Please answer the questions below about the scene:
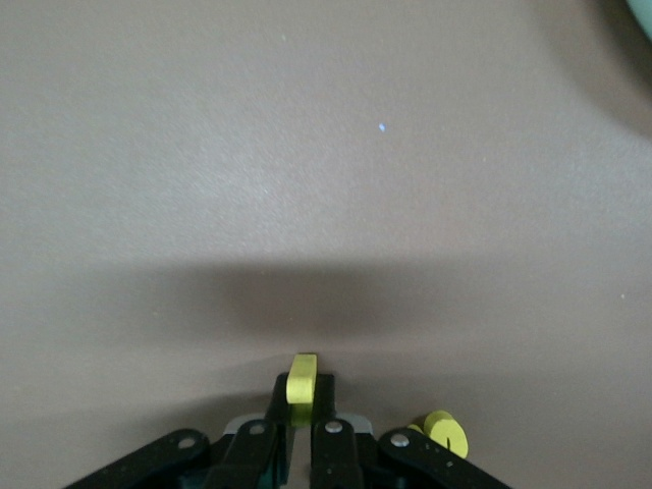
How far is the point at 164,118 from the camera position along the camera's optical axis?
0.152 meters

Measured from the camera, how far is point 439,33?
0.165 metres

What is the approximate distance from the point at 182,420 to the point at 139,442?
0.019m

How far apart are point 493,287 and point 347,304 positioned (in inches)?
2.55

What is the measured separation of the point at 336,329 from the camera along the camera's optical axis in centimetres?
16.3

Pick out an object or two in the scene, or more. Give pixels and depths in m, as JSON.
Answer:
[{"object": "yellow letter", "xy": [302, 378], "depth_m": 0.139}]

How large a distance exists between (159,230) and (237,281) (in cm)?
3.6

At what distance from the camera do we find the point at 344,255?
162mm

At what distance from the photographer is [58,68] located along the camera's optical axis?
0.147 m

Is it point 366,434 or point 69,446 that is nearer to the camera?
point 366,434

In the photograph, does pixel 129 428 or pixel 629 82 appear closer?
pixel 129 428

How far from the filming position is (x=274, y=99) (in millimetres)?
157

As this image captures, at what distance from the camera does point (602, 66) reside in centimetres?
17.5

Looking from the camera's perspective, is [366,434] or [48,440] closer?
[366,434]

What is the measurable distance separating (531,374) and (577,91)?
128 millimetres

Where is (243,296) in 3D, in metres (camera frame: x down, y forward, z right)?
(0.019, 0.157, -0.034)

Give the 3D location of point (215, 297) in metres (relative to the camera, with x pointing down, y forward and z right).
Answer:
(0.019, 0.156, -0.045)

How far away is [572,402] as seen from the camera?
0.178 meters
